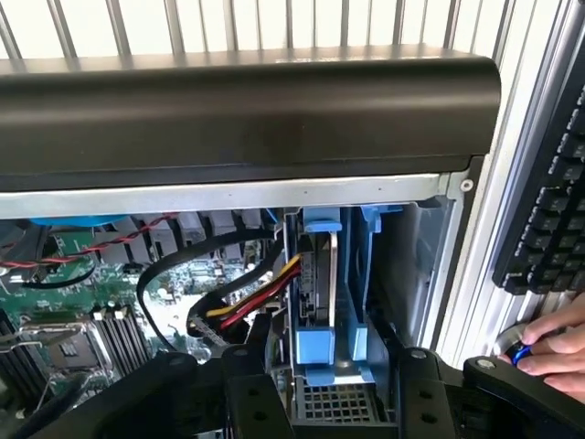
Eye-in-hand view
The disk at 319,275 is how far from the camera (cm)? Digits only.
17.8

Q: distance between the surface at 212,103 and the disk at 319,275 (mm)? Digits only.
97

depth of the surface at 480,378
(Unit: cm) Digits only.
9.4

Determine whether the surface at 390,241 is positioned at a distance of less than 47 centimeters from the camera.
Yes.

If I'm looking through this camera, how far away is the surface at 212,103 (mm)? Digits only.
119

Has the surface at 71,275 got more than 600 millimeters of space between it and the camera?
No.

